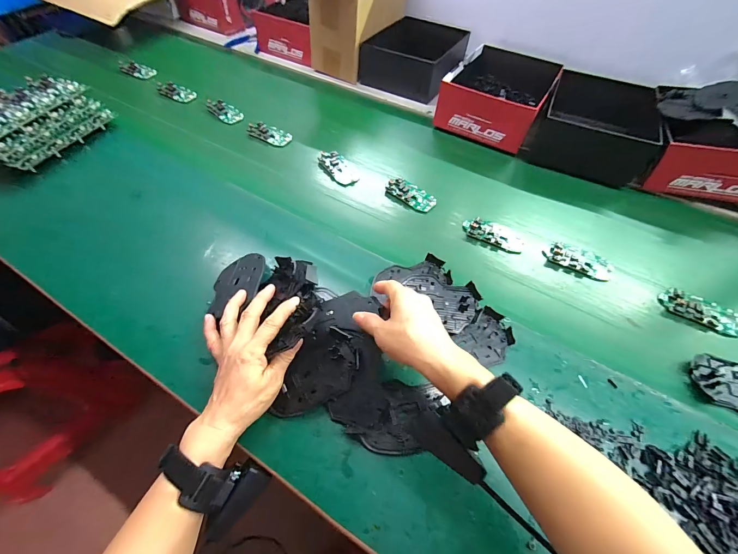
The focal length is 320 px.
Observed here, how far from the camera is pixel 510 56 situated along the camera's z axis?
71.5cm

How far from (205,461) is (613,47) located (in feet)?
3.570

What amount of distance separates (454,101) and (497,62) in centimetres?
21.8

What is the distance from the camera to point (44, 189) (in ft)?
1.812

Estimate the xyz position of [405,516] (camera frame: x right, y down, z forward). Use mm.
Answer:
(36, 231, 310)

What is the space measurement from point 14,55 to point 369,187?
92.0cm

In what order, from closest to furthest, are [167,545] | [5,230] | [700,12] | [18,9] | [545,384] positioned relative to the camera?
[167,545]
[545,384]
[5,230]
[700,12]
[18,9]

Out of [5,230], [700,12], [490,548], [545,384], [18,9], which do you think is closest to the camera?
[490,548]

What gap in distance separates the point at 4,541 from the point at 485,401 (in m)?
1.312

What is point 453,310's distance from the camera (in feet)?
1.369

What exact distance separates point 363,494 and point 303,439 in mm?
81

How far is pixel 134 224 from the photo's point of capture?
0.590 m

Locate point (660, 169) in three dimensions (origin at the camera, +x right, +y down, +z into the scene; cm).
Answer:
(49.6, -18.2, 54.7)

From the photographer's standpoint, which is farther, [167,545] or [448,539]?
[448,539]

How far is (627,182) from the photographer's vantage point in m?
0.594

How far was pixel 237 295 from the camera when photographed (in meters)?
0.390

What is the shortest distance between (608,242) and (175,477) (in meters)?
0.647

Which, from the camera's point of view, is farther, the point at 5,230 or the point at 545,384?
the point at 5,230

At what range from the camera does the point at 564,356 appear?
0.402 m

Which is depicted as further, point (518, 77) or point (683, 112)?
point (518, 77)

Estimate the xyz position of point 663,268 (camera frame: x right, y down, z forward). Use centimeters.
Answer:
(46.3, -1.3, 50.6)

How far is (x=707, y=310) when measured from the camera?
17.60 inches

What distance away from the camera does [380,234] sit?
511mm
